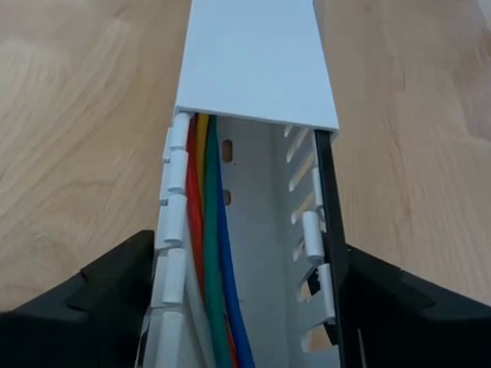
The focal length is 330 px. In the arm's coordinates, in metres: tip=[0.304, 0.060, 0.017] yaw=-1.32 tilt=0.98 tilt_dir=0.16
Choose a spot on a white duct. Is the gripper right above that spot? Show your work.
White duct: at (254, 61)
Going straight down, the gripper lands at: (233, 245)
Gap right in the image ≈ 0.003 m
Gap up in the image ≈ 0.053 m
Image right, in the arm's axes = (cos(yaw), sin(yaw)) = (cos(-1.32), sin(-1.32)) = (0.248, -0.969)
Image up, in the arm's axes = (-sin(yaw), cos(yaw)) = (0.969, 0.248)
Move = gap right · image right + gap up · image up = 0.003 · (0.248, -0.969) + 0.053 · (0.969, 0.248) = (0.052, 0.010) m
New position = tip + move = (0.304, 0.060) + (0.052, 0.010) = (0.356, 0.070) m
Distance to move = √(0.052² + 0.010²) = 0.053 m
Lined up (within 0.02 m)? 0.053 ≥ 0.02, so no
